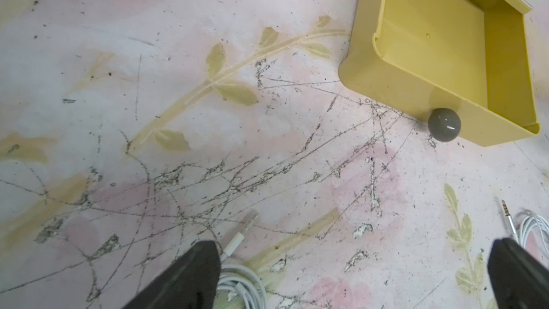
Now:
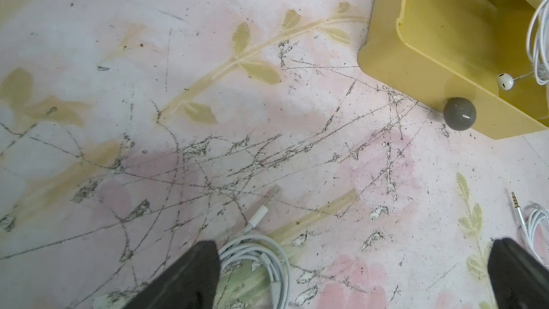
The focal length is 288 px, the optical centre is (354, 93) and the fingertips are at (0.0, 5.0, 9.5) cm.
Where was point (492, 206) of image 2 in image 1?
[482, 215]
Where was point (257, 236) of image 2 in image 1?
[233, 265]
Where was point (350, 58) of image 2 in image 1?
[330, 73]
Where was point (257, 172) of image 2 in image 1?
[233, 197]
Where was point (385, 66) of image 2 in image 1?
[365, 80]
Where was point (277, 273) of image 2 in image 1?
[254, 303]
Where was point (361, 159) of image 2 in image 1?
[343, 177]
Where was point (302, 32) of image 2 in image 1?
[280, 49]
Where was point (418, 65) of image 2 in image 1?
[399, 79]
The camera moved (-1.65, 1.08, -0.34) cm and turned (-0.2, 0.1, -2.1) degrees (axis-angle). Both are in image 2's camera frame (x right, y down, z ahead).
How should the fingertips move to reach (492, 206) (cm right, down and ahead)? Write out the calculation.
Match in image 1: (482, 215)
Lens distortion: small
With the camera's turn undone = (482, 215) rotated by (0.2, -0.1, 2.1) degrees = (477, 218)
Disparity in x = 477 - 492 = -15 px
Pixels from centre = 477 - 354 = 123 px
Depth = (focal length × move right - pixels from centre × move ahead) / disparity = (288 × (-1.65) - 123 × (-0.34)) / (-15) = (-475.2 - (-41.82)) / (-15) = -433.38 / (-15) = 28.9 cm
Right of the camera ≈ 13.9 cm
Down from the camera ≈ 10.6 cm
From the fingertips = (right, down, depth) - fingertips = (13.9, 10.6, 28.9) - (0.0, 5.0, 9.5) = (13.9, 5.6, 19.4) cm
Would closing now pinch that exact spot? no
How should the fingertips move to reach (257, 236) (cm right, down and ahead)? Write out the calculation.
Match in image 1: (233, 265)
Lens distortion: small
With the camera's turn undone = (233, 265) rotated by (0.2, -0.1, 2.1) degrees = (226, 259)
Disparity in x = 226 - 257 = -31 px
Pixels from centre = 226 - 354 = -128 px
Depth = (focal length × move right - pixels from centre × move ahead) / disparity = (288 × (-1.65) - (-128) × (-0.34)) / (-31) = (-475.2 - 43.52) / (-31) = -518.72 / (-31) = 16.7 cm
Right of the camera ≈ -5.6 cm
Down from the camera ≈ 7.7 cm
From the fingertips = (right, down, depth) - fingertips = (-5.6, 7.7, 16.7) - (0.0, 5.0, 9.5) = (-5.6, 2.7, 7.2) cm
Would closing now pinch that exact spot? no
